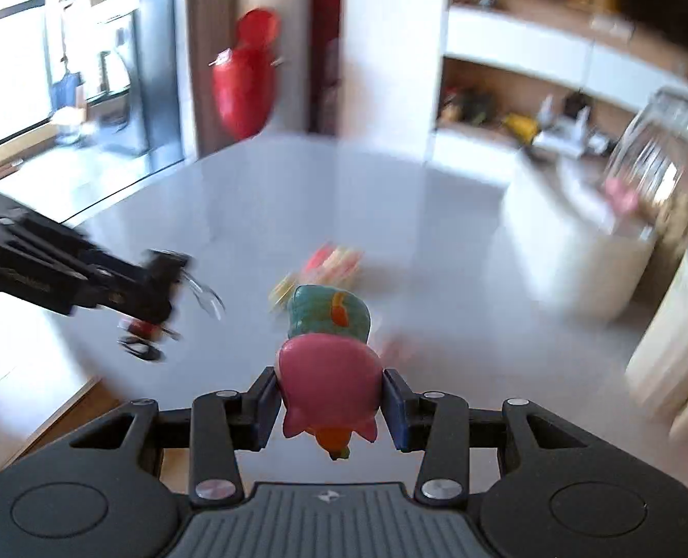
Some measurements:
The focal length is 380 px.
Of the spot at pixel 327,108 and the spot at pixel 231,472, the camera is farther from the spot at pixel 327,108.
The range from the camera to the spot at pixel 252,357 is 0.31 m.
The camera is separated from the spot at pixel 411,18 by 1.28 m.
The depth of the spot at pixel 133,137 is 1.92 m.
Of the spot at pixel 92,117 and the spot at pixel 571,261, the one nearer the lens is the spot at pixel 571,261.
